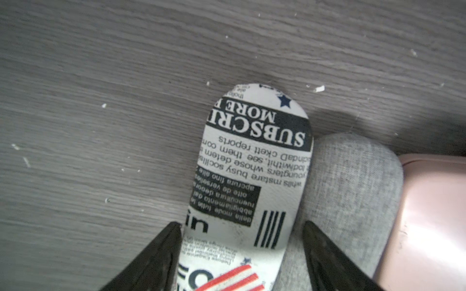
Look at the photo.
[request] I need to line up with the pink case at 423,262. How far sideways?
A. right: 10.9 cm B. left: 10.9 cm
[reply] A. right: 10.9 cm
